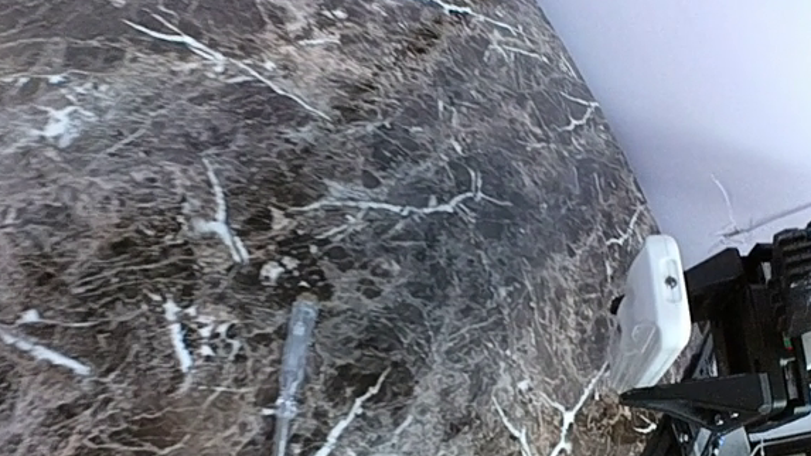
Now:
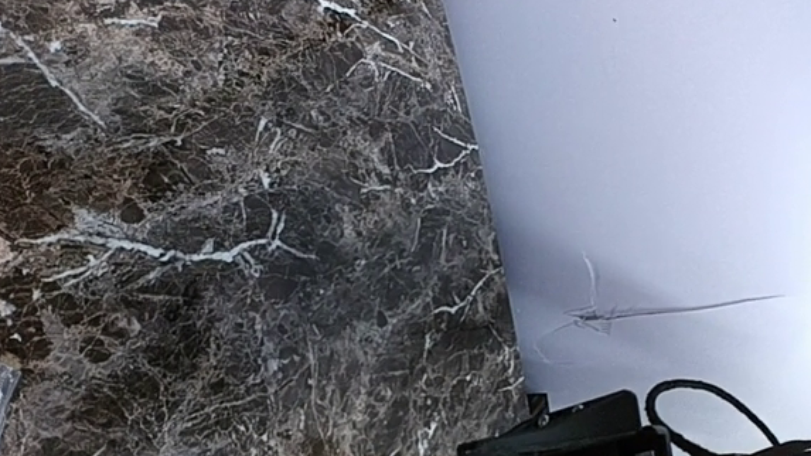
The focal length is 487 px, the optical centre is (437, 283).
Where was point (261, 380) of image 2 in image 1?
[496, 304]
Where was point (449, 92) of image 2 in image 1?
[561, 62]
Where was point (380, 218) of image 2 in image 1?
[546, 170]
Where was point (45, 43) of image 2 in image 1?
[262, 64]
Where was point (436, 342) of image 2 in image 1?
[615, 269]
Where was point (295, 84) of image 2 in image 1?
[452, 72]
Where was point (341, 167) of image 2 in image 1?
[507, 132]
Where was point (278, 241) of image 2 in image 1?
[480, 193]
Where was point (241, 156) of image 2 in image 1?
[434, 131]
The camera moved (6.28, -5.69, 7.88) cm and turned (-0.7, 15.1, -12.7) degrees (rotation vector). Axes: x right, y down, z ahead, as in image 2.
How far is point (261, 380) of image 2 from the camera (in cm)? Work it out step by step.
Same point in image 1: (496, 304)
Lens distortion: too large to triangulate
Depth by eye ~ 32.1 cm
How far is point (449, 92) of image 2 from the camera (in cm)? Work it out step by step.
Same point in image 1: (561, 62)
Lens distortion: too large to triangulate
Depth by eye ~ 61.6 cm
